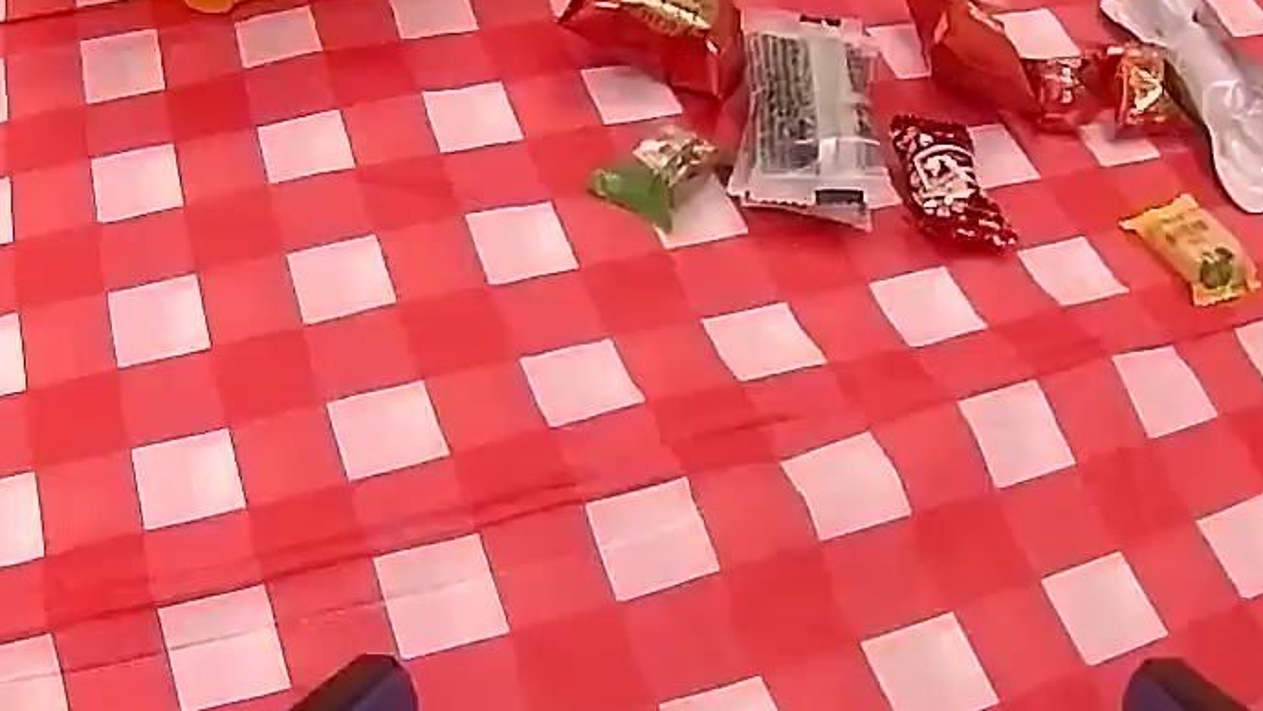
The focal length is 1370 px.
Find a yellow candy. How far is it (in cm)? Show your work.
Location: (1194, 251)
Opposite edges: (1154, 207), (1242, 298)
Apparent span = sqrt((1242 - 1154)^2 + (298 - 207)^2) = 127 px
True span: about 4.2 cm
Depth = focal length * true span / apparent span = 1370 * 4.2 / 127 = 45.3 cm
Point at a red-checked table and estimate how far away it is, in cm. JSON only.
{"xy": [259, 380], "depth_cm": 35.3}
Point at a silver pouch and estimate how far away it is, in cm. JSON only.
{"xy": [1230, 96], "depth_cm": 48.3}
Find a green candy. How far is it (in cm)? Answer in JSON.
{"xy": [657, 173], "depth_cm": 41.3}
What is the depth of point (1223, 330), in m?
0.425
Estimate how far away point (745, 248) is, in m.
0.415
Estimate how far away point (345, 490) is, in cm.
33.5
